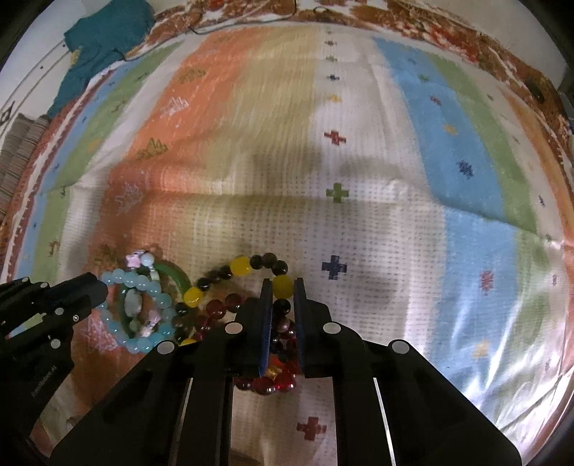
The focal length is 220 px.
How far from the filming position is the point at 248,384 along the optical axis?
112 millimetres

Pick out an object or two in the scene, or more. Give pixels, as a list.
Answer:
- yellow-and-black bead bracelet [240, 267]

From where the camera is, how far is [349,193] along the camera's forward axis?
15.4cm

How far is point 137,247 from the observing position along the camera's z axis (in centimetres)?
15.4

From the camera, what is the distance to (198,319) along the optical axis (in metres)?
0.129

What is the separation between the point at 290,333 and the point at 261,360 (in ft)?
0.205

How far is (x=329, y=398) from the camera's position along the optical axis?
111 millimetres

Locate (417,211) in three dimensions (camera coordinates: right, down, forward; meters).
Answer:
(0.097, -0.017, 0.142)

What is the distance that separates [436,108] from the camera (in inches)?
7.55

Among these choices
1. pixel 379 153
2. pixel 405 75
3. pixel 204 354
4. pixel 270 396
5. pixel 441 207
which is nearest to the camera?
pixel 204 354

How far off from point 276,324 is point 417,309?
0.095 meters

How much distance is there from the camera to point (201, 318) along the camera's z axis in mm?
129

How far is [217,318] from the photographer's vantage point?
13.2 cm

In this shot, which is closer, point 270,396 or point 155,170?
point 270,396

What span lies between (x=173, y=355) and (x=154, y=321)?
8.7 centimetres

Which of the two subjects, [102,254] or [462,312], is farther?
[102,254]

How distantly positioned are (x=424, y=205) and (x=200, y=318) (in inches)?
6.98

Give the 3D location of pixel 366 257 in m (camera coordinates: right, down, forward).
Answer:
(0.052, 0.015, 0.138)
